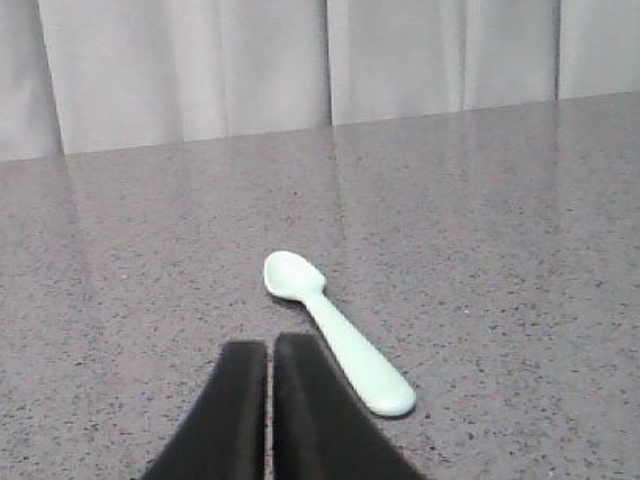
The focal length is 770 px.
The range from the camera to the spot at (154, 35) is 742 millimetres.
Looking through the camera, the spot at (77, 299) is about 456 millimetres away.
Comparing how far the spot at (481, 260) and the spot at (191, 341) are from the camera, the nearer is the spot at (191, 341).
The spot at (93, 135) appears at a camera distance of 763 millimetres.
